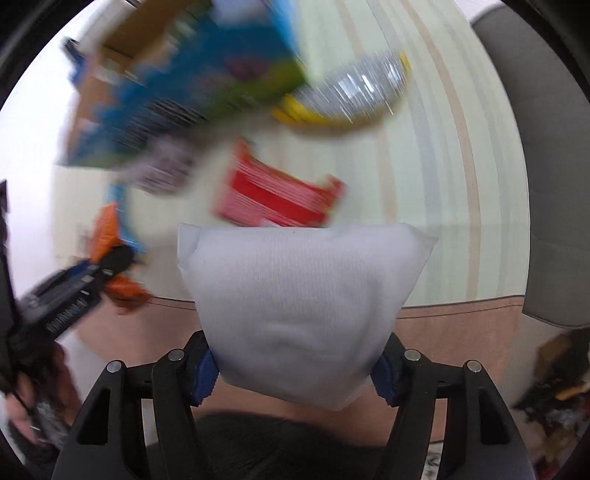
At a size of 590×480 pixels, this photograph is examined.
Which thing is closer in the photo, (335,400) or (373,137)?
(335,400)

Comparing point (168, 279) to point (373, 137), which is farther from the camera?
point (168, 279)

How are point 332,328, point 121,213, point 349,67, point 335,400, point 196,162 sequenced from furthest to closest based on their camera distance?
point 121,213 > point 196,162 > point 349,67 > point 335,400 > point 332,328

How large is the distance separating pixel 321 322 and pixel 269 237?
0.035 meters

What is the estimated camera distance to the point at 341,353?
81 mm

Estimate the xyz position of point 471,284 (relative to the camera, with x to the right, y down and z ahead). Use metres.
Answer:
(0.176, 0.033, 0.174)

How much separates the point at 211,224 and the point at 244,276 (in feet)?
0.622

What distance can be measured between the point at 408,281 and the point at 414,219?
135 mm

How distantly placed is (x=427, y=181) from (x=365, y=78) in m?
0.121

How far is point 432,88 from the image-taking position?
0.153 meters

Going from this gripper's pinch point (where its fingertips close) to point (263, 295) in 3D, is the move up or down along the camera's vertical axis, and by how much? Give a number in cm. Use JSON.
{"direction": "up", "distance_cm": 2.1}

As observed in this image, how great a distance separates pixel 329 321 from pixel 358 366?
3.0 centimetres

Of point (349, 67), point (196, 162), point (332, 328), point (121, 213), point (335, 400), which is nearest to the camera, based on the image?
point (332, 328)

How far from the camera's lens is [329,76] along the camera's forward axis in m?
0.182

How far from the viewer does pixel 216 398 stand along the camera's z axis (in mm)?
302

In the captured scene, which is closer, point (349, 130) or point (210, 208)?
point (349, 130)

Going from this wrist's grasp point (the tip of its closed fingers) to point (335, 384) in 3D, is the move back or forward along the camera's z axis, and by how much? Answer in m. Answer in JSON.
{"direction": "back", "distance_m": 0.038}

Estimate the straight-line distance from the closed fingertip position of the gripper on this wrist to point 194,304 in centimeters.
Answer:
19.9

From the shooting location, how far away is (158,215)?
0.888 feet

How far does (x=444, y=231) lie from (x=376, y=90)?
152 millimetres

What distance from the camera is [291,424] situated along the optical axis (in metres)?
0.263

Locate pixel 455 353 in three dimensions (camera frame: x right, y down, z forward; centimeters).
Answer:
(17.9, 11.4, 18.6)

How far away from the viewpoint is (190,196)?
249 millimetres

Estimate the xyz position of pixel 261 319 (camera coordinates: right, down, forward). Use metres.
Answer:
(-0.012, 0.025, 0.078)

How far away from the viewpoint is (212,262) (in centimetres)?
7.7

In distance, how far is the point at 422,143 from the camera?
170 millimetres

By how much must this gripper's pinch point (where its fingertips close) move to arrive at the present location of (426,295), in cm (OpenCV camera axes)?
(12.7, 0.7, 6.1)
